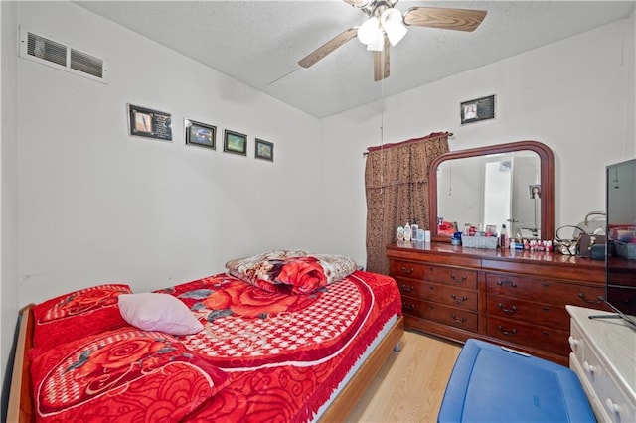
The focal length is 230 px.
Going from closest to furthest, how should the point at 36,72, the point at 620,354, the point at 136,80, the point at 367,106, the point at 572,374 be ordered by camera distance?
the point at 620,354 → the point at 572,374 → the point at 36,72 → the point at 136,80 → the point at 367,106

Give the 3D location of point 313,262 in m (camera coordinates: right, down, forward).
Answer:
(-0.04, 0.41, 1.84)

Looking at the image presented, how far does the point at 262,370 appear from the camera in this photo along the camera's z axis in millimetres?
872

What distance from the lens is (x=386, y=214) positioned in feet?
9.25

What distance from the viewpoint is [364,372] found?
1.34 metres

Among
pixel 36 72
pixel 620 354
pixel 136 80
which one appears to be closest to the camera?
pixel 620 354

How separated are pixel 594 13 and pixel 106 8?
3389mm

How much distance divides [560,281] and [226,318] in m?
2.19

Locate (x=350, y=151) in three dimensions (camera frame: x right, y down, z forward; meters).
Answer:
(0.45, -0.83, 3.21)

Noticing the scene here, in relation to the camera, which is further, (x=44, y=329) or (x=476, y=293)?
(x=476, y=293)

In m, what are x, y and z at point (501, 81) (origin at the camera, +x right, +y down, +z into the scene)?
(1.72, -1.21, 2.17)

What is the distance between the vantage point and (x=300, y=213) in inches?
126

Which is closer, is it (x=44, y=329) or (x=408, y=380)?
(x=44, y=329)

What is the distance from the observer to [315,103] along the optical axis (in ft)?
9.90

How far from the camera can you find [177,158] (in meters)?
2.00

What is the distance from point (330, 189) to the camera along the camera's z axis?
343 centimetres

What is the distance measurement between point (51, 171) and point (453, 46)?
10.1ft

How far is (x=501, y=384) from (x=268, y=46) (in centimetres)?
260

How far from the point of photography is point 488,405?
0.85 m

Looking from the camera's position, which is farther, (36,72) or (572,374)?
(36,72)

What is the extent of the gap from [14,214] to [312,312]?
1606 mm

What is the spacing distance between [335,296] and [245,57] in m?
2.18

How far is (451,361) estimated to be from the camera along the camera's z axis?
182 cm
